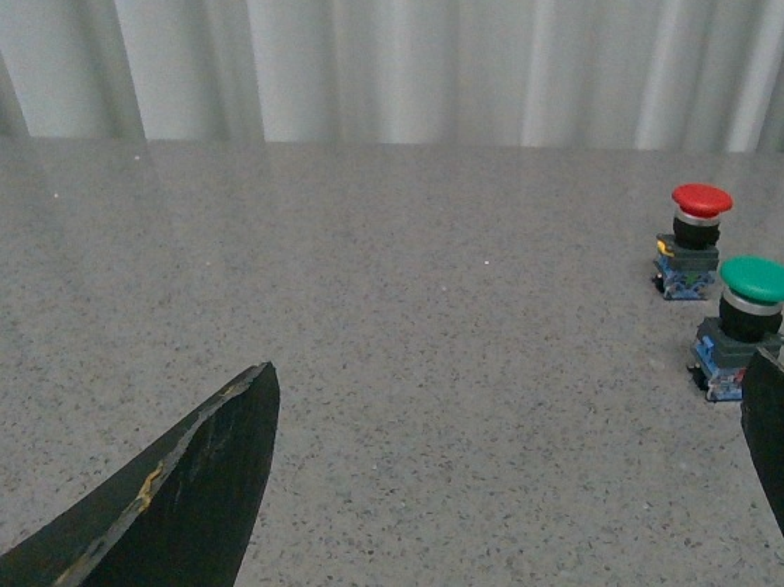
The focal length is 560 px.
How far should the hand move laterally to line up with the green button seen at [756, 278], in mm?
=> right: 146
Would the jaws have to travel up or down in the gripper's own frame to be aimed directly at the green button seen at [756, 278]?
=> down
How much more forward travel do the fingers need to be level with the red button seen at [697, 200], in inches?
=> 10.2
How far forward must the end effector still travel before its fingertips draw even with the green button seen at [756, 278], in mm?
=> 161
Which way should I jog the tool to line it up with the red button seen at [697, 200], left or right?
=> right
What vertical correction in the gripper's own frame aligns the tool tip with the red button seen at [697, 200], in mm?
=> down: 84
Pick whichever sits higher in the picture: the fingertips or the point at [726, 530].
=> the fingertips
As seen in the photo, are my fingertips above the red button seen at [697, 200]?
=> no
